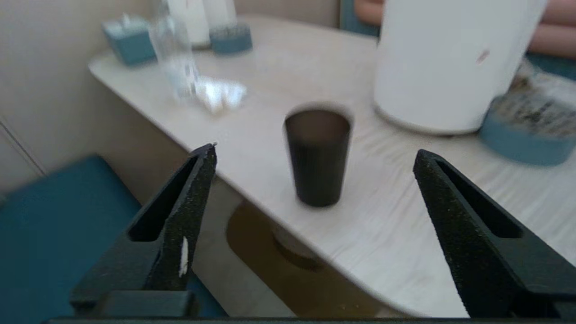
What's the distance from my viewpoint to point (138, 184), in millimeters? Looks like 1236 mm.
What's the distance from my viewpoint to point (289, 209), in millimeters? Looks like 385 mm.
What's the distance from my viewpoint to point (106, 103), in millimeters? Looks like 1012 mm.
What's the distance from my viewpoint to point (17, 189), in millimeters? Looks like 931 mm.
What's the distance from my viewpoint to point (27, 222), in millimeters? Looks like 801 mm.
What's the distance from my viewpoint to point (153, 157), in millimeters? Looks like 1230 mm.
